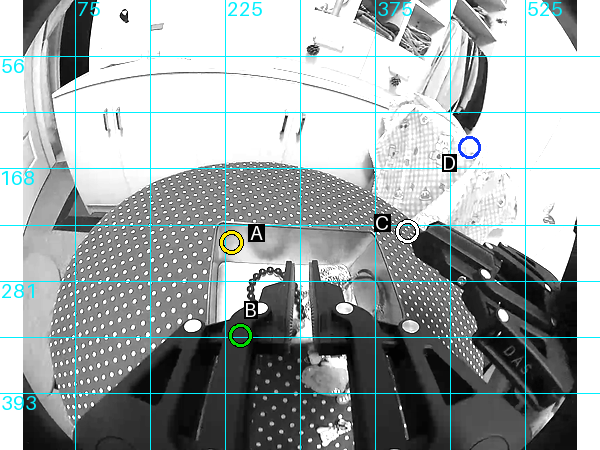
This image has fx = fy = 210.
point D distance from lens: 21 in
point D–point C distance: 21 in
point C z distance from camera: 12 in
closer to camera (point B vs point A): Point B
